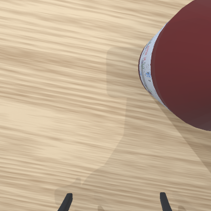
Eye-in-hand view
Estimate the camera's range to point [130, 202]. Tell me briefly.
I'd say 20.0 cm.

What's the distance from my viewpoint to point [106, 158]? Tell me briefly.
About 19.4 cm.

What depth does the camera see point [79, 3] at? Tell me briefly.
Depth: 17.4 cm.

